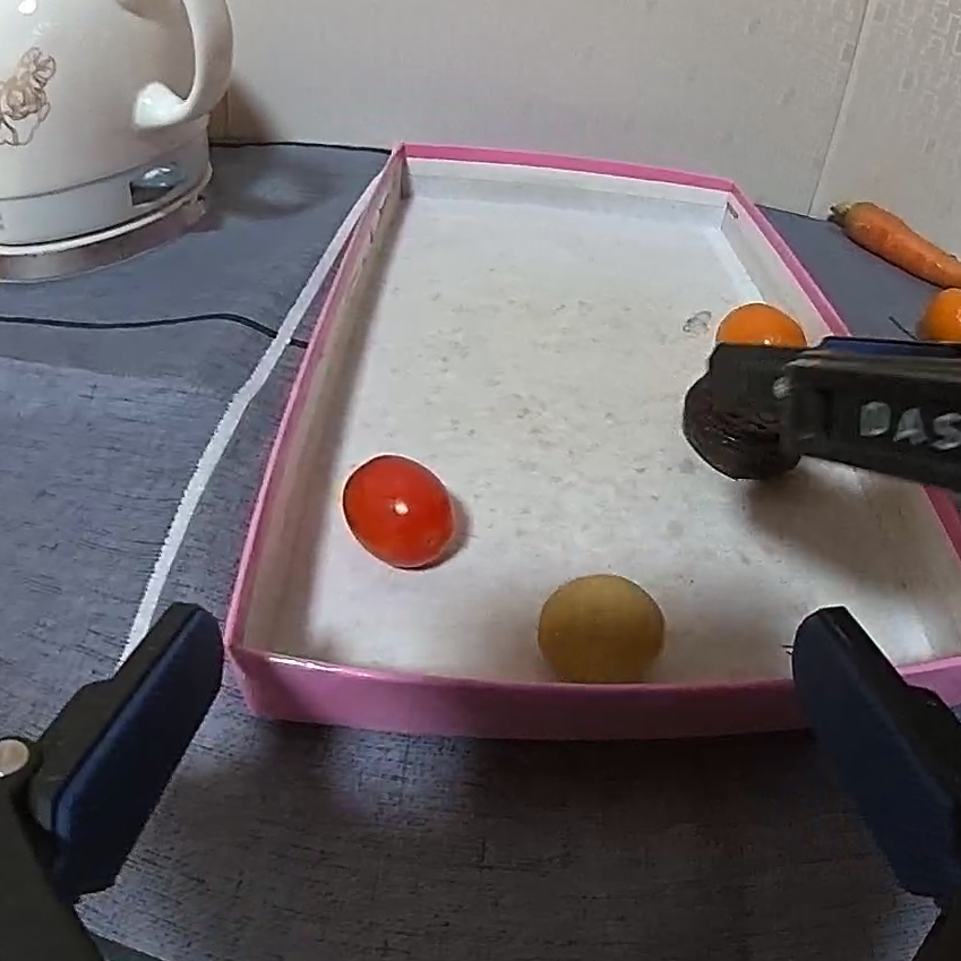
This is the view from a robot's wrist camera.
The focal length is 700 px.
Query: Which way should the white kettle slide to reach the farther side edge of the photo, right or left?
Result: Right.
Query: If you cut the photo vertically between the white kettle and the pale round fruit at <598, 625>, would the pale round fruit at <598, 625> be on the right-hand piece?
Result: Yes.
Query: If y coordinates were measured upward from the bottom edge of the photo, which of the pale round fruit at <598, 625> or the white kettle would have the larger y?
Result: The white kettle.
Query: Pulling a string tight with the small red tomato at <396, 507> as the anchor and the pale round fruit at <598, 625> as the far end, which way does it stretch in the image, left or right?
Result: Right.
